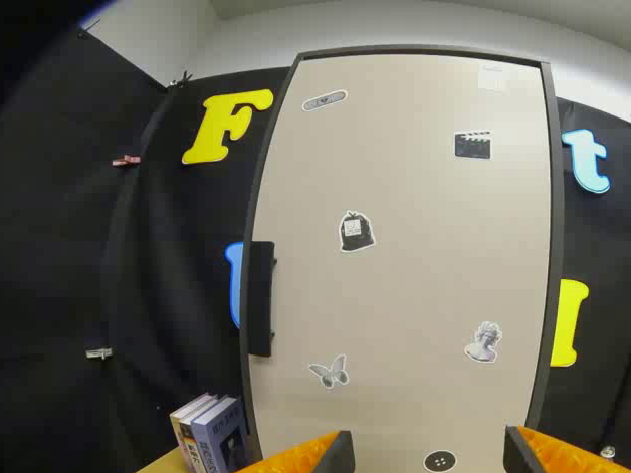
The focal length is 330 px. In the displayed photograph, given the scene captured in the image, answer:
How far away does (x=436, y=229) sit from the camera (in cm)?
34.0

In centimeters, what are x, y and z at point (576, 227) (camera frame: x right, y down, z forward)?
(80.2, -7.1, 80.5)

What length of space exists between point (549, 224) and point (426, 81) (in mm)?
267

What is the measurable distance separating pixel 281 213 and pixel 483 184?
242 millimetres

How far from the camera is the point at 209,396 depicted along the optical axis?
0.61 meters

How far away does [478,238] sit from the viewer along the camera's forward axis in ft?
1.05

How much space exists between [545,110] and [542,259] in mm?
227

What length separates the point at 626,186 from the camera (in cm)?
75.9

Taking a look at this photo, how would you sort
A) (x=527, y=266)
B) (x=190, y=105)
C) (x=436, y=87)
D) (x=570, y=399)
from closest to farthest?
1. (x=527, y=266)
2. (x=436, y=87)
3. (x=570, y=399)
4. (x=190, y=105)

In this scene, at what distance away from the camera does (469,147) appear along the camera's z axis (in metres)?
0.34

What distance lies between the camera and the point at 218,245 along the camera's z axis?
96.6 cm

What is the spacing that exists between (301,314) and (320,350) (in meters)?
0.05

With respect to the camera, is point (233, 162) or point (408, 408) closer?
point (408, 408)

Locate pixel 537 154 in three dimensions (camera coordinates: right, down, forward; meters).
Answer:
(0.244, -0.125, 0.313)

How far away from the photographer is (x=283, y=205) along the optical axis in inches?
16.32

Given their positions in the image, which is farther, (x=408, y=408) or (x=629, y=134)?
(x=629, y=134)

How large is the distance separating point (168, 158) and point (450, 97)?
995 mm

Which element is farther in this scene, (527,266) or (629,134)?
(629,134)

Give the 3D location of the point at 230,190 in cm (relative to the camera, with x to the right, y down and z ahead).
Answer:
(-26.6, -16.5, 98.5)

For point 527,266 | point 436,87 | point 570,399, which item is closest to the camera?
point 527,266

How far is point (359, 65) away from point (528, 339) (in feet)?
1.57

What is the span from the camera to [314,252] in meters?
0.39

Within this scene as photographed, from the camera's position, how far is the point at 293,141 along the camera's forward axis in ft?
1.41
